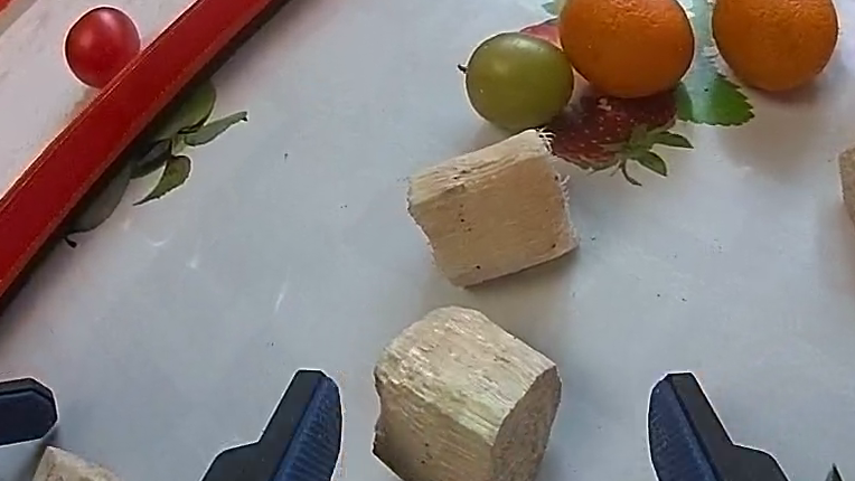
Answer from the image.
Input: Checking: how far is the green round fruit from my camera right now?
Output: About 172 mm.
